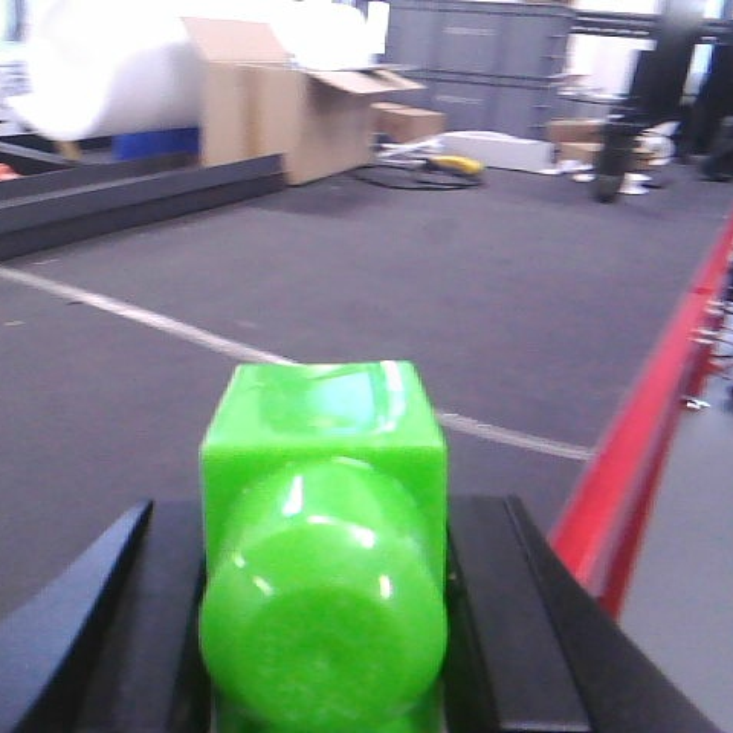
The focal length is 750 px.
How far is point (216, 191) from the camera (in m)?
1.545
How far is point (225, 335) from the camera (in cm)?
93.6
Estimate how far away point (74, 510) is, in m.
0.587
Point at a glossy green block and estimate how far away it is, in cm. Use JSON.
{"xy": [322, 625], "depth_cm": 8.4}
